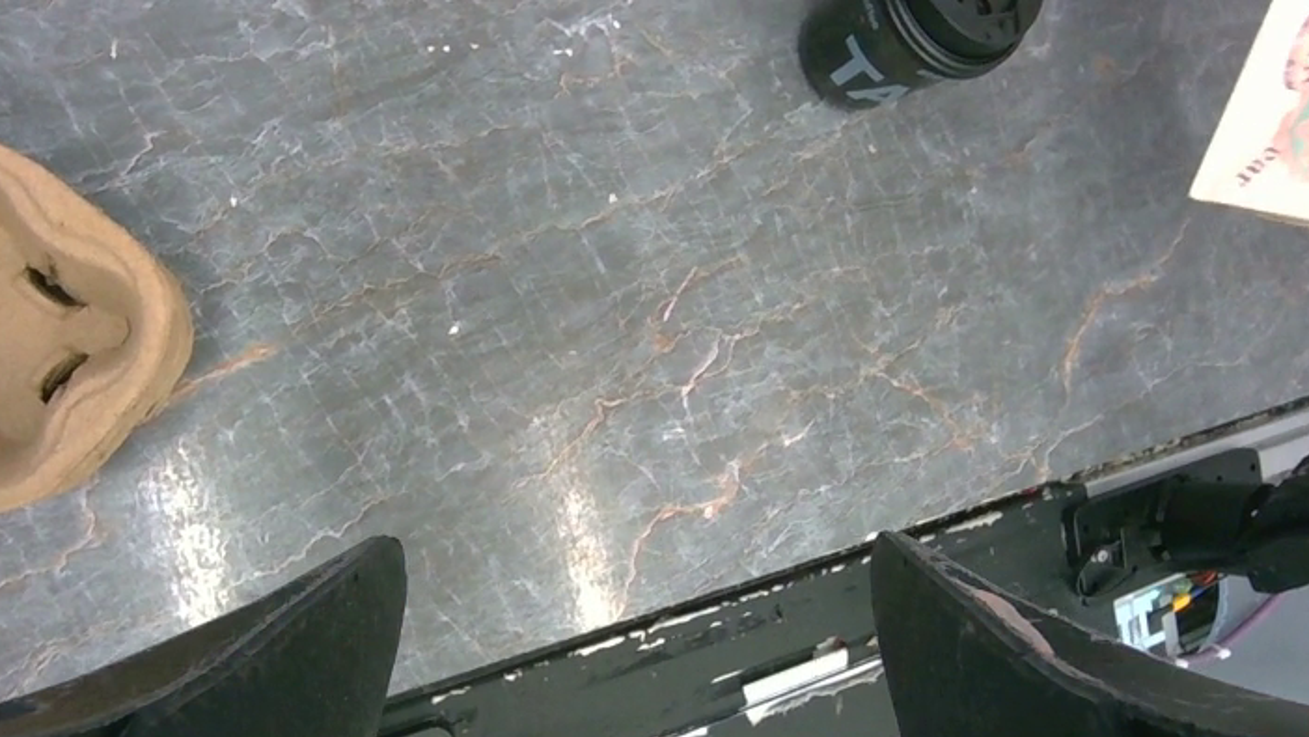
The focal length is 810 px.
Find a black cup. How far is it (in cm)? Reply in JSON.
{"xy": [881, 47], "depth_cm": 38.6}
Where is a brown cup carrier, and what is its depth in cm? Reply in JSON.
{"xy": [13, 316], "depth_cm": 28.3}
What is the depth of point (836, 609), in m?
0.465
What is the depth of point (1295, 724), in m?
0.065
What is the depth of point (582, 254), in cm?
40.5
